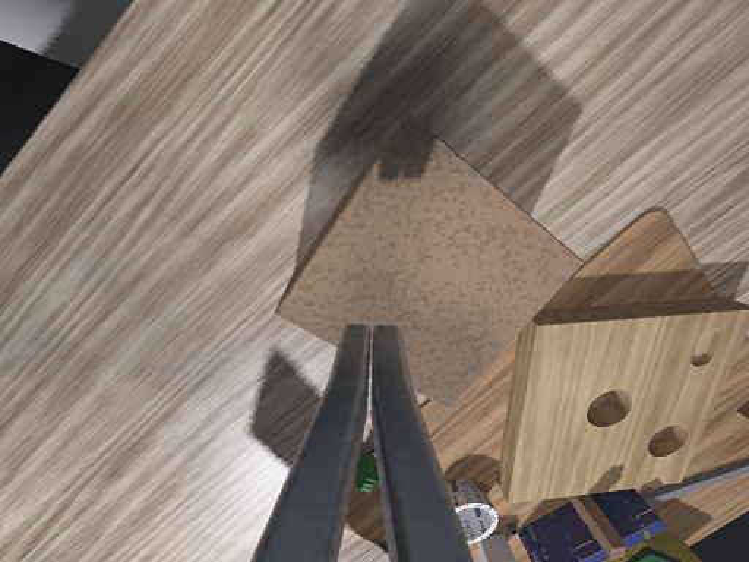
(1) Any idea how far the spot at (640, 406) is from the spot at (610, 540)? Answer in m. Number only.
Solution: 0.102
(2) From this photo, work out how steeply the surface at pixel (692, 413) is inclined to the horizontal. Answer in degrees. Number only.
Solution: 0
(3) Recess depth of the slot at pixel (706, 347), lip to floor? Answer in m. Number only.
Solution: 0.005
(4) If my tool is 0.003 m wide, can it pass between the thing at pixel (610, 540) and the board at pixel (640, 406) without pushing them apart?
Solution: Yes.
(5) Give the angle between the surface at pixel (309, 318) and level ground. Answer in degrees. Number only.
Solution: 0
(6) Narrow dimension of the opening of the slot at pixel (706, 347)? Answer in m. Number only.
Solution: 0.017
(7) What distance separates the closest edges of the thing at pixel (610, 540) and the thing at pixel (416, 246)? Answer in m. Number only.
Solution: 0.191
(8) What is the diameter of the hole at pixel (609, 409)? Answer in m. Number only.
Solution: 0.034
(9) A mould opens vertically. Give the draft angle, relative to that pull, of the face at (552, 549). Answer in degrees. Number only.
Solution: 0
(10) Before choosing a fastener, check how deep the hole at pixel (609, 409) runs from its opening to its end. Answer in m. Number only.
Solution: 0.018
